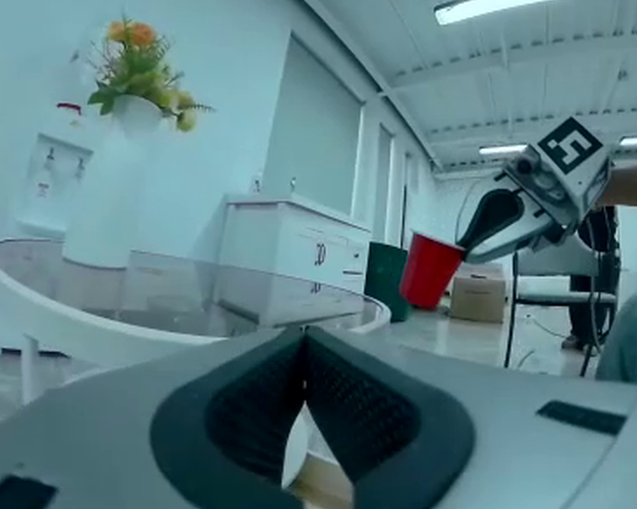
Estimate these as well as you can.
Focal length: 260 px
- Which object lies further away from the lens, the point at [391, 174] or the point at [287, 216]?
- The point at [391, 174]
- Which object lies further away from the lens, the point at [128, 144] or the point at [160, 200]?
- The point at [160, 200]
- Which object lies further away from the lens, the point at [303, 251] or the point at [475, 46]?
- The point at [475, 46]
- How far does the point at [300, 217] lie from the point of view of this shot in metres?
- 1.34 m
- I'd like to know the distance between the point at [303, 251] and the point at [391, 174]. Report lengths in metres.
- 2.98 m
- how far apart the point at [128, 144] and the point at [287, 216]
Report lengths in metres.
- 0.99 m
